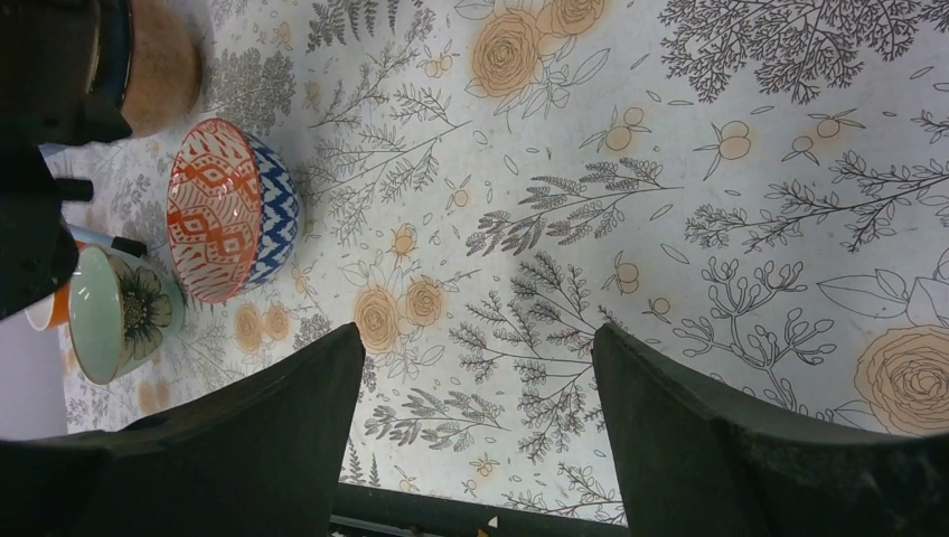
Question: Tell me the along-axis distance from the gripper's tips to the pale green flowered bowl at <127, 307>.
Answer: 5.5 inches

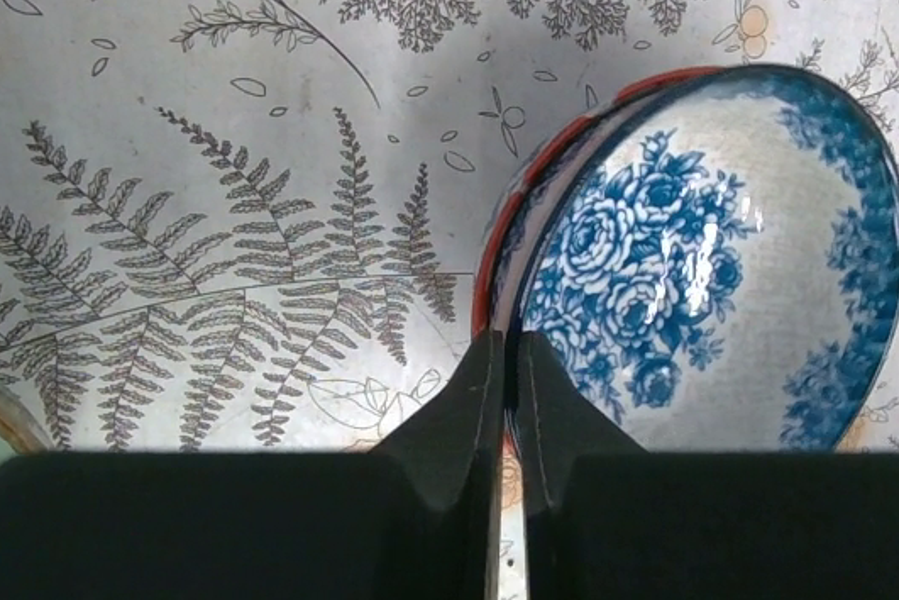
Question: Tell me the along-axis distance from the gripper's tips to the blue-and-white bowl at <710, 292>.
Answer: 1.2 inches

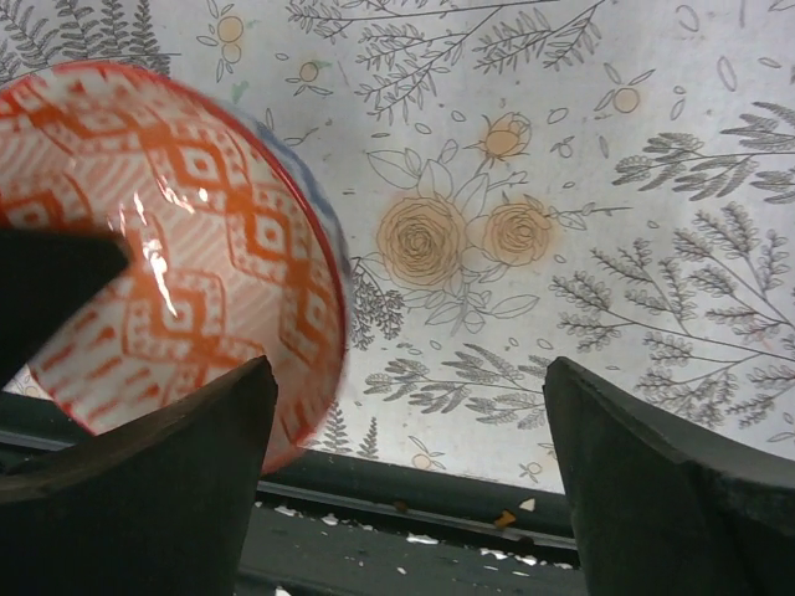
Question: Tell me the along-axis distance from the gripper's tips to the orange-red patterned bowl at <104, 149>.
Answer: 2.1 inches

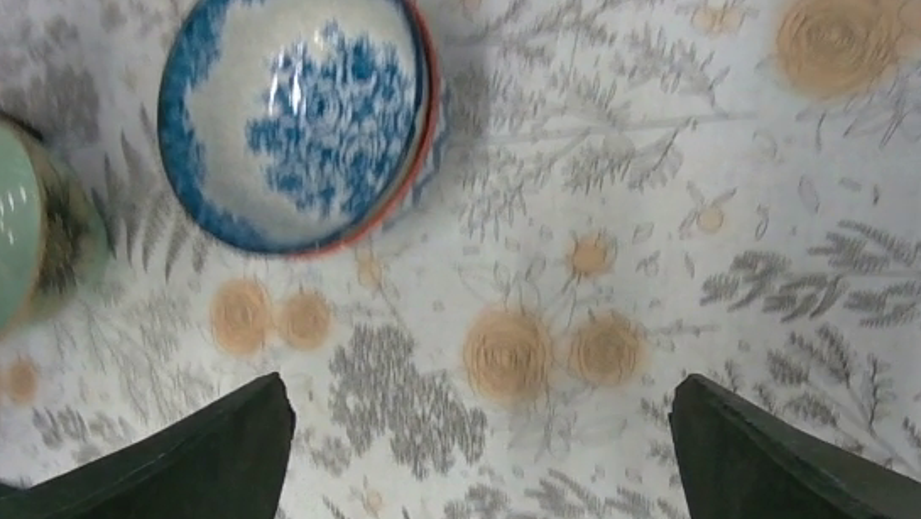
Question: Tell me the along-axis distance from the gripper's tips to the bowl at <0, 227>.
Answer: 8.2 inches

